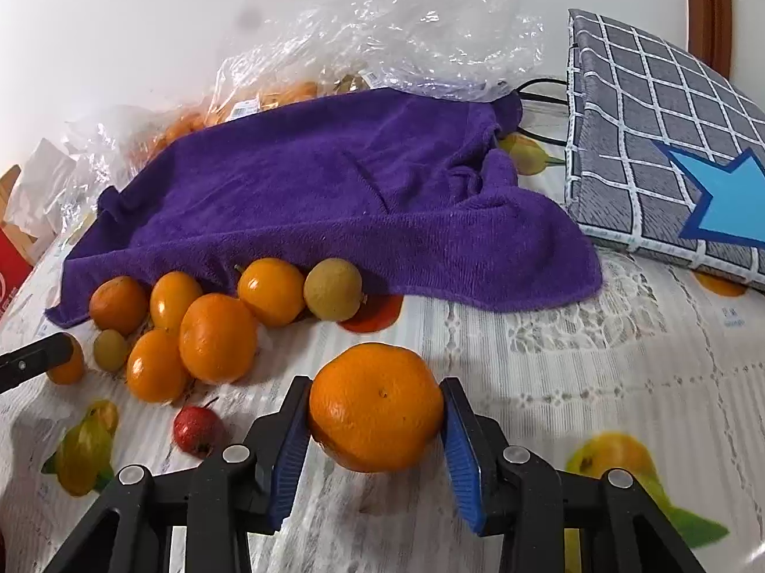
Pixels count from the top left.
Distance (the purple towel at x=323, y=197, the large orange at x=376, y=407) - 17.3 centimeters
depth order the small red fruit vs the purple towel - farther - the purple towel
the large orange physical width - 4.0 centimeters
